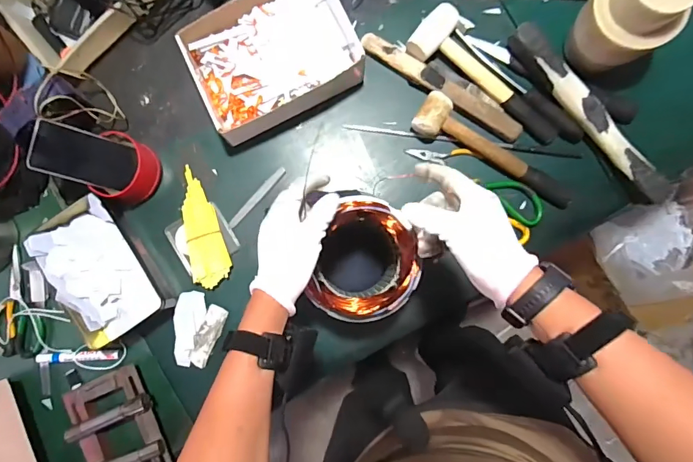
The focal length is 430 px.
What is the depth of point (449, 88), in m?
0.652
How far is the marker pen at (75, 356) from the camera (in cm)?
71.1
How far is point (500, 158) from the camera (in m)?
0.620
